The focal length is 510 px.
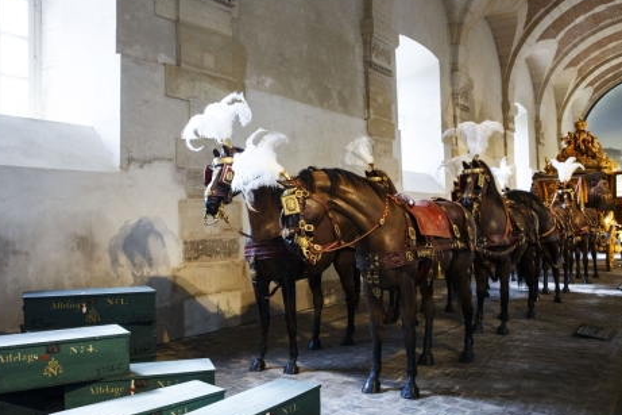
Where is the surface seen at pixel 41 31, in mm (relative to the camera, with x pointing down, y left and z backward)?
(-1800, 2771, -5138)

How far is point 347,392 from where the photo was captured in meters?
3.72

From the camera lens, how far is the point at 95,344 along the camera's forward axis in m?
3.07

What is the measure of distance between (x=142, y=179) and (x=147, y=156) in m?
0.25

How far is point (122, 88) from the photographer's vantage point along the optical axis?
197 inches

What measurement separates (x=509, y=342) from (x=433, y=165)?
7.51 m

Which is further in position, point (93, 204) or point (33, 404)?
point (93, 204)

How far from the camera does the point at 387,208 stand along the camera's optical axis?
12.2 feet

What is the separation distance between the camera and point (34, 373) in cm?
288

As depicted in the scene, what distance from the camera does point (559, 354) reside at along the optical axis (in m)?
4.72

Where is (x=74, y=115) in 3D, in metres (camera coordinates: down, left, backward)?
(-0.96, 2.48, -5.25)

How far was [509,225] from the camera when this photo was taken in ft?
18.6

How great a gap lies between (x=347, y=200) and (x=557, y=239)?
554cm

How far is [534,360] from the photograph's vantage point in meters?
4.55

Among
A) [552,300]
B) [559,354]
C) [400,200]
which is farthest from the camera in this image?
[552,300]

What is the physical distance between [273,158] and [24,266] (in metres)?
2.36

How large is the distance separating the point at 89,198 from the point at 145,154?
78cm

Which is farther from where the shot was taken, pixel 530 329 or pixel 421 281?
pixel 530 329

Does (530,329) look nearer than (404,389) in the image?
No

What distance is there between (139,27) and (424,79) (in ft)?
27.2

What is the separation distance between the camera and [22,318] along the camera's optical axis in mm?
4119

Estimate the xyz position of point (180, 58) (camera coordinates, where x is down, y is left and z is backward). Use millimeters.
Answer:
(-1629, 1441, -5582)

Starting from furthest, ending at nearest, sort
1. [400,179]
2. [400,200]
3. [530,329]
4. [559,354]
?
[400,179]
[530,329]
[559,354]
[400,200]
